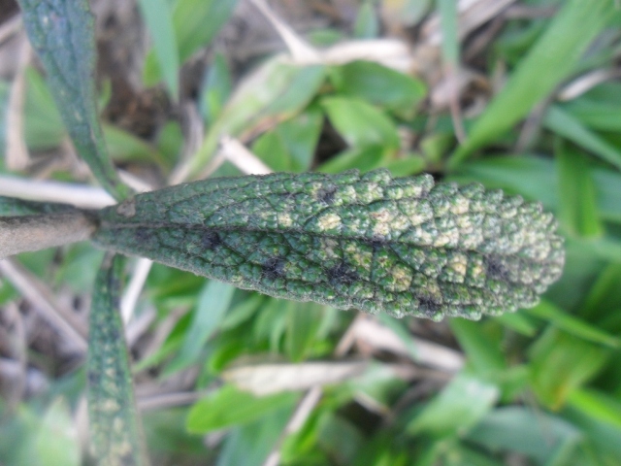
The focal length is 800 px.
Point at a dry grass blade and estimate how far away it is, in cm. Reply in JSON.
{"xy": [290, 376], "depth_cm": 13.0}
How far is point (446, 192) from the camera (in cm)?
8.2
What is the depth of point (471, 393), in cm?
13.3
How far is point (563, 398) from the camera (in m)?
0.127
